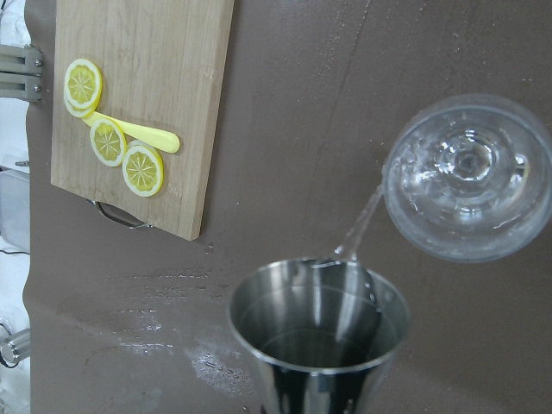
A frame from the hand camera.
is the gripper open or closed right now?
you can't tell, since no gripper fingers are clearly visible in the photo.
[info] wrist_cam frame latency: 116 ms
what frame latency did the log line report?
116 ms
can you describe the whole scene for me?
a clear glass is tipped so that a stream of clear liquid runs into a shiny metal cup on a brownish-grey surface. at the upper left there's a wooden cutting board with lemon slices and a yellow-handled item on it. the surface has some wet-looking marks, and a few other items sit along the left edge.
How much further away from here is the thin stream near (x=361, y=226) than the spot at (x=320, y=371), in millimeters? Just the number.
216
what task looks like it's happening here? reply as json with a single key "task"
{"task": "pouring clear liquid from a glass into a metal cup"}
